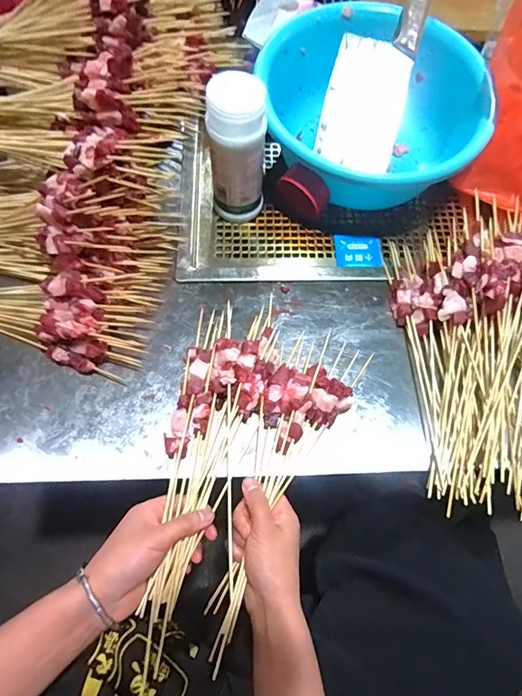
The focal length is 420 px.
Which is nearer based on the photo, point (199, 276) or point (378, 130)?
point (199, 276)

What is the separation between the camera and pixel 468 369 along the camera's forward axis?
43.7 cm

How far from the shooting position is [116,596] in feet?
1.09

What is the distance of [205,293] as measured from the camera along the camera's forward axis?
1.660 feet

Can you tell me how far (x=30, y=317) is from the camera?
0.46 meters

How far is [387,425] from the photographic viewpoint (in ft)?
1.45

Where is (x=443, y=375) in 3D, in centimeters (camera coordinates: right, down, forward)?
(20.2, 3.0, 44.6)

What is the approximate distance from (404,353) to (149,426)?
0.29 metres

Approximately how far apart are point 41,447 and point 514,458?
0.48m

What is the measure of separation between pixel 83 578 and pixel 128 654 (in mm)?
105

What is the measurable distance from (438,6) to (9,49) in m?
0.59

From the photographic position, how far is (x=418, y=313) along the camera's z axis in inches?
18.55

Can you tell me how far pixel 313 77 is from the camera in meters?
0.61

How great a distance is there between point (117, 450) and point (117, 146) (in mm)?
301

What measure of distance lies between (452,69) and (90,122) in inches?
17.95

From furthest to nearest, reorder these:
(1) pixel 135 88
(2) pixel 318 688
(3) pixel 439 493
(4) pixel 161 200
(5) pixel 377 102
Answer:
(5) pixel 377 102 → (4) pixel 161 200 → (1) pixel 135 88 → (3) pixel 439 493 → (2) pixel 318 688

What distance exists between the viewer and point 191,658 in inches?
15.00

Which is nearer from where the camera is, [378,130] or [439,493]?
[439,493]

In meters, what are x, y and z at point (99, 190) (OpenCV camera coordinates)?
(-0.159, -0.155, 0.431)

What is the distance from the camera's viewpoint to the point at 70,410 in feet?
1.47

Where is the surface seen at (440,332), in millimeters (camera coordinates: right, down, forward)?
(203, -17, 459)

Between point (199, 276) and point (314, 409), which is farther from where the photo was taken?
point (199, 276)

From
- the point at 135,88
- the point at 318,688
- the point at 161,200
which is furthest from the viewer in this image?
the point at 161,200
